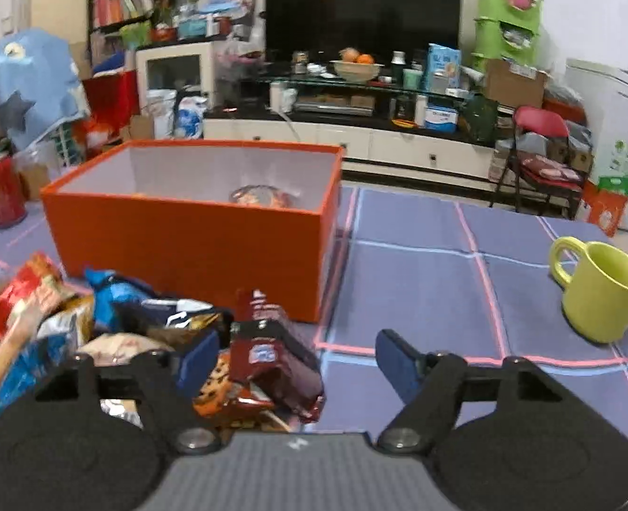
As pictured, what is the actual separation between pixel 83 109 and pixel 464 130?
1.71 metres

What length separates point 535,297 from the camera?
0.32m

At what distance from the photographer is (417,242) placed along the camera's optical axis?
0.41 metres

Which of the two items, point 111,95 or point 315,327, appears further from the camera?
point 111,95

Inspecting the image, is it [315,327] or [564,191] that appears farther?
[564,191]

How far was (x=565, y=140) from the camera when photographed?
3.887ft

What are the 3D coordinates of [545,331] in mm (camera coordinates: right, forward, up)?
(224, 281, -74)

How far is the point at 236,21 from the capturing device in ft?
5.51

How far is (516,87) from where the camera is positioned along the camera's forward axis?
1.30 m

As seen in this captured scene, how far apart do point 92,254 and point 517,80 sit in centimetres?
173.0

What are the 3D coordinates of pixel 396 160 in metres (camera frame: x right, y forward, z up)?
(0.369, 1.498, 0.419)

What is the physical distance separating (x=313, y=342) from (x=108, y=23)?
2.50 m

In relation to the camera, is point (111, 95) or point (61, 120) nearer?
point (61, 120)

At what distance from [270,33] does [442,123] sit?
100.2cm

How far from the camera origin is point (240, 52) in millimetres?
1545

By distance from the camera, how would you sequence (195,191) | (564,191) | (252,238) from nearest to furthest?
(252,238), (195,191), (564,191)

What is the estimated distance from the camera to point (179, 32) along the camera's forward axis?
145.2cm

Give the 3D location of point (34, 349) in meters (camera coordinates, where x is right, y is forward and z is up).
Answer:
(-0.170, 0.158, -0.059)

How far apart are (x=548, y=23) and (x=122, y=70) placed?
8.074 feet

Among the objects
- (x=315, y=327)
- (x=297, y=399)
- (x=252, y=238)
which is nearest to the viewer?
(x=297, y=399)

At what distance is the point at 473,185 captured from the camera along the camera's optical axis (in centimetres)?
147.7

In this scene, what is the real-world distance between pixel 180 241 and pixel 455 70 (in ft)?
5.16

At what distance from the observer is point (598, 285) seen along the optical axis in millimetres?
248
